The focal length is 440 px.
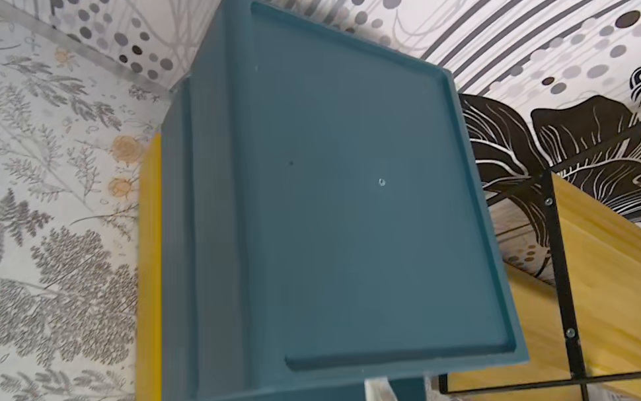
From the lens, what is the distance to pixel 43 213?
1.159 feet

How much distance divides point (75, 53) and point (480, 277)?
1.347 feet

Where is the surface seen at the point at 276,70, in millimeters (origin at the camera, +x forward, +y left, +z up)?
(255, 26, 69)

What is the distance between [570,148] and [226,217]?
0.458m

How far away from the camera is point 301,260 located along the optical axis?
21.9 centimetres

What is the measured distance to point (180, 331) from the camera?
25.4cm

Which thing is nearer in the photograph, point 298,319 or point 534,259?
point 298,319

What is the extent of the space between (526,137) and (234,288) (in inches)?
17.12

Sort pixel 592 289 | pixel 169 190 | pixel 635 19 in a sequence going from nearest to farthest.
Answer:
pixel 169 190 → pixel 635 19 → pixel 592 289

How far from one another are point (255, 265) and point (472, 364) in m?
0.143

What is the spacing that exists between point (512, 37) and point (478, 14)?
0.137 feet

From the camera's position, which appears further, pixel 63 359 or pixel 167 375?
pixel 63 359

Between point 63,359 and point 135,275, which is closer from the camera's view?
point 63,359

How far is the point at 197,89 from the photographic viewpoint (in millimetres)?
288

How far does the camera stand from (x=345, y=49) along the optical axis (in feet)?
0.977

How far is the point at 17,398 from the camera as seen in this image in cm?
29.9

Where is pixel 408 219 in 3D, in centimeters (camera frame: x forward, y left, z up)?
(27.3, -5.1, -1.1)

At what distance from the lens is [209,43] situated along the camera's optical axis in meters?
0.273

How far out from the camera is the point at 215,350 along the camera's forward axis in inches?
8.23

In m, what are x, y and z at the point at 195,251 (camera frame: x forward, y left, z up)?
(0.255, 0.074, -0.028)

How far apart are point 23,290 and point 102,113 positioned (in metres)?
0.172

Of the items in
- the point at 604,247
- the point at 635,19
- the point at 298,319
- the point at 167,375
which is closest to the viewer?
the point at 298,319

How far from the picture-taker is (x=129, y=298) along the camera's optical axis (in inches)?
14.48
